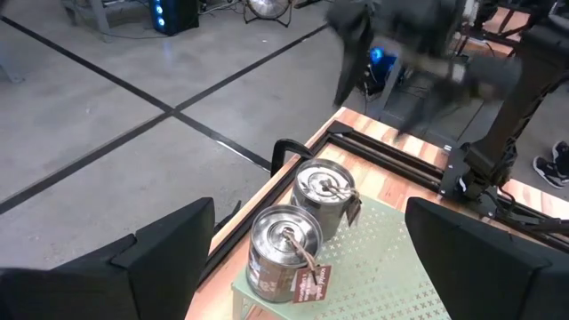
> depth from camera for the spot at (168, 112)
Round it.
Approximately 222 centimetres.
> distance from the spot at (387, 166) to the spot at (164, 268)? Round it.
About 74 centimetres.
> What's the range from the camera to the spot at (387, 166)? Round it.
Depth: 75 centimetres.
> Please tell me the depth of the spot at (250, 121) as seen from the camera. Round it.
Maybe 226 centimetres.
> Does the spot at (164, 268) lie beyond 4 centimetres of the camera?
Yes
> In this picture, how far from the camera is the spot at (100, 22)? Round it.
Maybe 302 centimetres.
